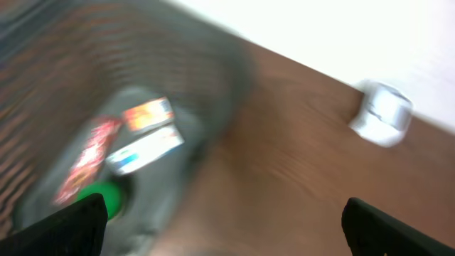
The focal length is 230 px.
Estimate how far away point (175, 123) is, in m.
0.520
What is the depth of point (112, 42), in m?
0.444
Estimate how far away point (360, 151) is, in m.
0.603
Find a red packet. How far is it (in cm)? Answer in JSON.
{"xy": [86, 167], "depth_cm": 44.9}
